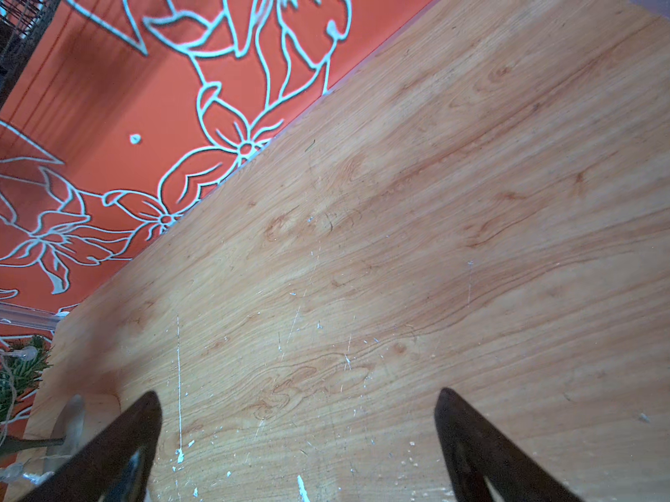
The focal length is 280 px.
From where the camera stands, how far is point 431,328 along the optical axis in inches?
9.10

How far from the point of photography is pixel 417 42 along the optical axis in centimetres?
35.3

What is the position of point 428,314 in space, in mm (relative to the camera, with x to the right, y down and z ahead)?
(72, 46, 236)

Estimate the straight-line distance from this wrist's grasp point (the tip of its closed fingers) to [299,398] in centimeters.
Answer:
18.7

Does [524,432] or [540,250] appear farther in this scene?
[540,250]

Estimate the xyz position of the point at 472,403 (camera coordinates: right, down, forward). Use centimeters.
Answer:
(8.9, 9.4, 20.2)

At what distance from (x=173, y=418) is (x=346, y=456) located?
0.241 meters

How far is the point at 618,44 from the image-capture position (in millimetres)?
240

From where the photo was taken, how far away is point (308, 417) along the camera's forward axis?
252 millimetres

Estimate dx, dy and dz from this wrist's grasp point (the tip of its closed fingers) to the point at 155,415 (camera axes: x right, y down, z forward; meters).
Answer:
(-0.047, 0.001, -0.010)

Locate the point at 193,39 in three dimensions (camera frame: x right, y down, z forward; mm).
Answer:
(-187, -260, 343)

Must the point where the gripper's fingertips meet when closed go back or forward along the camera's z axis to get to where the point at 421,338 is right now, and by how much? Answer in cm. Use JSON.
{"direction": "forward", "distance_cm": 13.6}

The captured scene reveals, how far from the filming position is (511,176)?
0.243 m

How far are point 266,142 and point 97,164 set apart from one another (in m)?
0.287

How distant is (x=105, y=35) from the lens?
30.9 cm

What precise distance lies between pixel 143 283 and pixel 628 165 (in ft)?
2.118

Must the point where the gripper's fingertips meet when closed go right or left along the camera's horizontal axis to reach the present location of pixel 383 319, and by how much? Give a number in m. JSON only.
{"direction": "right", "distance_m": 0.052}

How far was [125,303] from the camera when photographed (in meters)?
0.509

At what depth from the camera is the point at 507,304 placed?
8.41 inches

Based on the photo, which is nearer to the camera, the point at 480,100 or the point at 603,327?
the point at 603,327

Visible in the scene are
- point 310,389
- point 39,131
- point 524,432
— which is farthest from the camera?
point 39,131

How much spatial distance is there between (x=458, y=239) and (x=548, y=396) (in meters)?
0.111

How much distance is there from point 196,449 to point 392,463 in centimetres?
22.3

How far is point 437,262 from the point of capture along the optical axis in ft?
0.809

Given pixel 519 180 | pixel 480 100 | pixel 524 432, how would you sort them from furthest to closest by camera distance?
pixel 480 100 → pixel 519 180 → pixel 524 432

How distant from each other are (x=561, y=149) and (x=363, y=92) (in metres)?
0.226

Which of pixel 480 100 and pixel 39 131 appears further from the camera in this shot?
pixel 39 131
